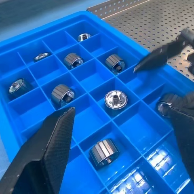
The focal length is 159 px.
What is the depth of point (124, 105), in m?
0.225
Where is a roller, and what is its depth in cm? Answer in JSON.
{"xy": [116, 100], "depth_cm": 22.7}
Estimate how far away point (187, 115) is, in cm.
8.2
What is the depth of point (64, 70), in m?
0.270
